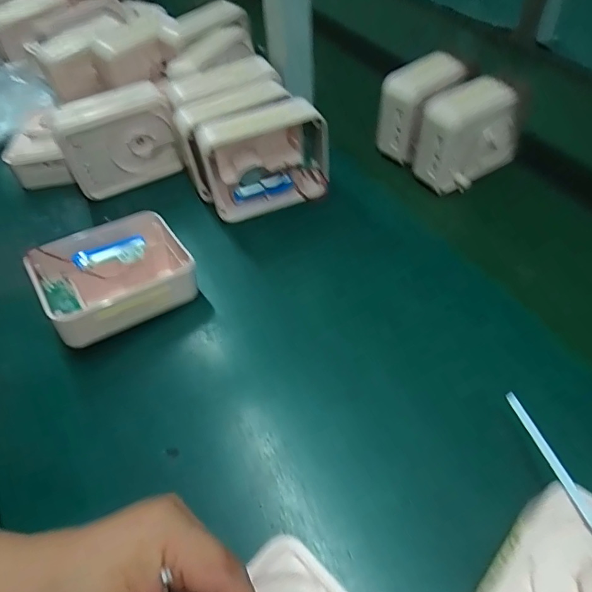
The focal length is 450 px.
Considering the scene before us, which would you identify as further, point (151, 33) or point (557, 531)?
point (151, 33)

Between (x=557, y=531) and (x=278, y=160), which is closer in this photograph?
(x=557, y=531)

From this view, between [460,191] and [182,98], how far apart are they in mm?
325

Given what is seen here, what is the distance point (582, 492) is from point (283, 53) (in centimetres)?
51.3

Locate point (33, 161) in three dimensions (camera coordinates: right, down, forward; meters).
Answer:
(-0.312, -0.160, 0.540)

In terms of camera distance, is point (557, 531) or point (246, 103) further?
point (246, 103)

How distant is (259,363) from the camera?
460mm

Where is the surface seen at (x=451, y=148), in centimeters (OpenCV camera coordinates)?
(16.3, -15.5, 47.5)

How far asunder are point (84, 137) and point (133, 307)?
0.714 ft

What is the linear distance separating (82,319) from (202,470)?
183mm

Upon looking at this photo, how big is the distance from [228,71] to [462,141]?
0.869ft

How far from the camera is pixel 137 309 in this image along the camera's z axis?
396 mm

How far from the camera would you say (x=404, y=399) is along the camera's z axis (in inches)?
16.83

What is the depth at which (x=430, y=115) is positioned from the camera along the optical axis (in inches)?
18.57

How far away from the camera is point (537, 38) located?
69.2 cm

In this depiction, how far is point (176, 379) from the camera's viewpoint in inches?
17.08

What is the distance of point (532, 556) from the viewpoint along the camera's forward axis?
25.6cm

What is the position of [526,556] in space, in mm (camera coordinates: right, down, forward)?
(130, 147, 256)

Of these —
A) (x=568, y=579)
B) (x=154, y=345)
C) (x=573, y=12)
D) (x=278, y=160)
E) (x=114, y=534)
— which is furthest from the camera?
(x=573, y=12)

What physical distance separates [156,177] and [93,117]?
3.86 inches

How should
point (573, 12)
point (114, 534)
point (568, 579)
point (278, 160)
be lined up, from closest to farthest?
point (114, 534), point (568, 579), point (278, 160), point (573, 12)

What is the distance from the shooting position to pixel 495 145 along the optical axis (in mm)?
496

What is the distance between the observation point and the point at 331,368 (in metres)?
0.46
